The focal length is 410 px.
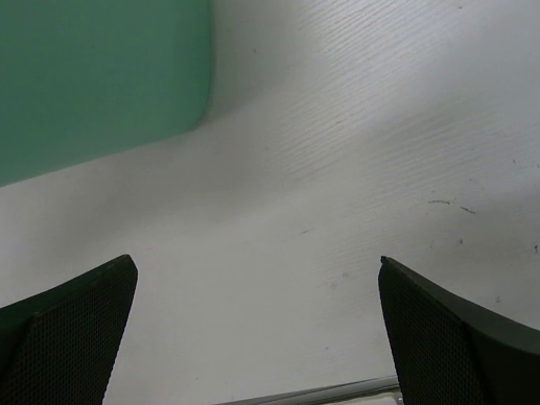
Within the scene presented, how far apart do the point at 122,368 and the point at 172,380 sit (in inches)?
2.99

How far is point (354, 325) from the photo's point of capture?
36.9 cm

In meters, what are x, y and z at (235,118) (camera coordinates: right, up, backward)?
(-0.030, 0.073, -0.361)

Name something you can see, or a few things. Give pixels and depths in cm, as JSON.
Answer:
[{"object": "white table", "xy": [357, 171], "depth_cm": 33.2}]

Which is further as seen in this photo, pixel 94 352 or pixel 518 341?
pixel 94 352

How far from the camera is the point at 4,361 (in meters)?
0.08

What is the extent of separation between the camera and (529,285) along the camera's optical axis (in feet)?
1.00

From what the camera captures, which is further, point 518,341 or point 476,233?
point 476,233

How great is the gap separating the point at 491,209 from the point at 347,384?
0.21 m

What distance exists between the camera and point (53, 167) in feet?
0.78

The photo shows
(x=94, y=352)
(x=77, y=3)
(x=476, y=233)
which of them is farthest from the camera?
(x=476, y=233)

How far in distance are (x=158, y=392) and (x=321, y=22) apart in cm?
45.1

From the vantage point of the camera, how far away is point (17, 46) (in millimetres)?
181

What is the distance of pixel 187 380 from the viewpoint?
1.544ft

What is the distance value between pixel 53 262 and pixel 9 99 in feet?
1.24

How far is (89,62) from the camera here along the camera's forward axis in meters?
0.22

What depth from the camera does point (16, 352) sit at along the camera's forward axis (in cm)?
8.1

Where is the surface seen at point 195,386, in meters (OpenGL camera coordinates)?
(-0.087, -0.216, -0.469)
